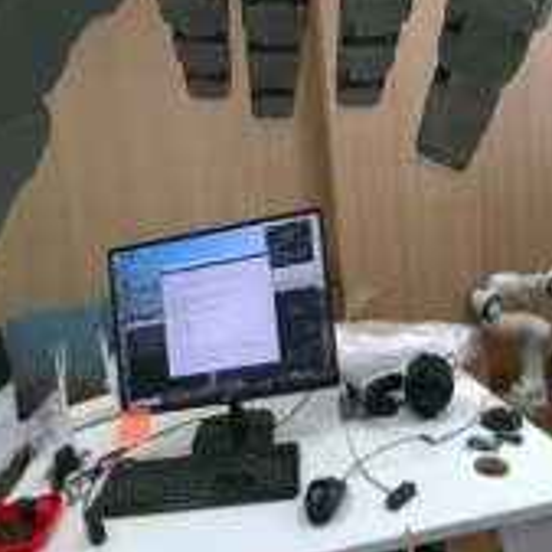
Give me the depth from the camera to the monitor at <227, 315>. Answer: Maybe 1.082 metres.
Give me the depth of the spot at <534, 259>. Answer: Maybe 2.912 metres.
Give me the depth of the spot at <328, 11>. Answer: Maybe 2.513 metres.
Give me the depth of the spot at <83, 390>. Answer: Maybe 2.516 metres.
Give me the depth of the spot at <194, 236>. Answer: Maybe 1.089 metres.
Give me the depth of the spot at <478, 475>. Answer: Maybe 0.857 metres.
